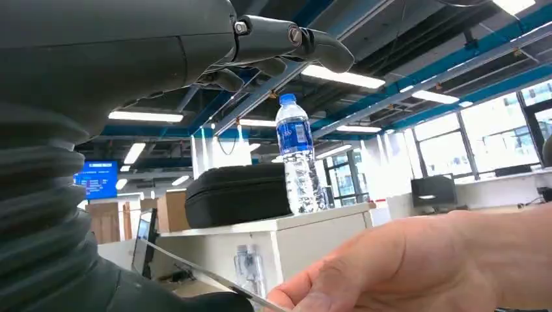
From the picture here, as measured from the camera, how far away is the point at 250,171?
0.563m

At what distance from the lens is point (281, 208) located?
1.861 feet

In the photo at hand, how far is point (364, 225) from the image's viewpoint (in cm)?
52.5

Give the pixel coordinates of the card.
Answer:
(209, 276)
